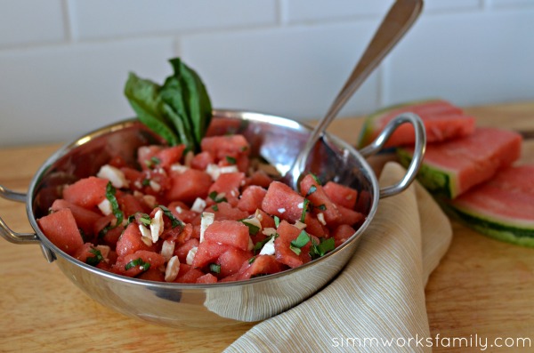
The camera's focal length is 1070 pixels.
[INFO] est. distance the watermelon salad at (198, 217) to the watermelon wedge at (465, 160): 214 millimetres
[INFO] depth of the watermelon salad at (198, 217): 662 millimetres
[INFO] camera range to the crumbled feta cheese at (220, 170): 717 millimetres
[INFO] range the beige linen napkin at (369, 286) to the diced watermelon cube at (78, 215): 185 millimetres
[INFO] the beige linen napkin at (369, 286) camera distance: 626 millimetres
